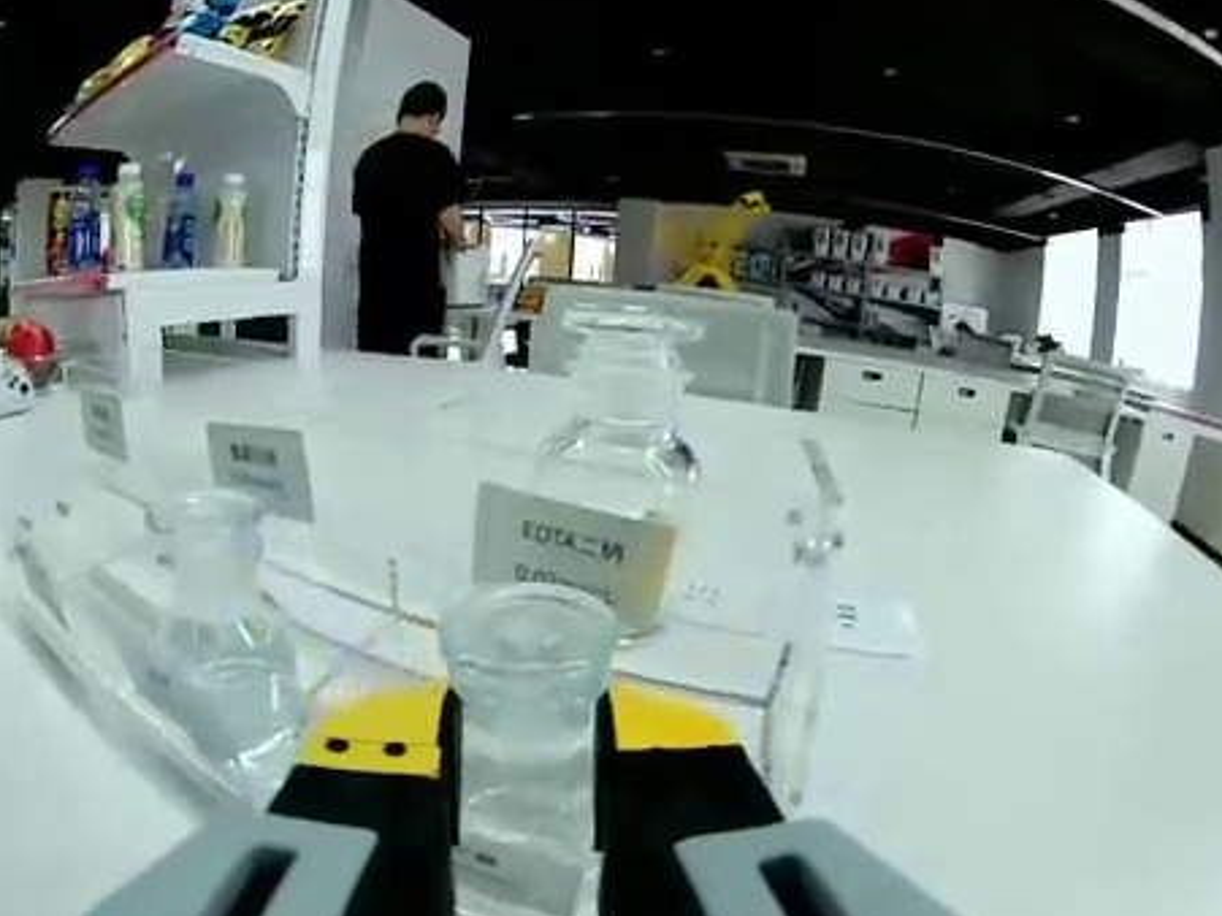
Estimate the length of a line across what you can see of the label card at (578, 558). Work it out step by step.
Actual size ≈ 4.8 cm
Edge pixels: (474, 536), (665, 578)
Size in pixels = √((665 - 474)² + (578 - 536)²) = 196 px
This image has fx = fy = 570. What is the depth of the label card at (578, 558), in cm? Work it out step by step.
Depth = focal length · actual size / size in pixels = 570 · 4.8 / 196 = 14.0 cm
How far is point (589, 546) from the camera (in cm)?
13.2
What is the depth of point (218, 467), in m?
0.176
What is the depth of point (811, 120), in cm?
387.6
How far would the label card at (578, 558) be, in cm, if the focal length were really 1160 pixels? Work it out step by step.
Depth = focal length · actual size / size in pixels = 1160 · 4.8 / 196 = 28.4 cm
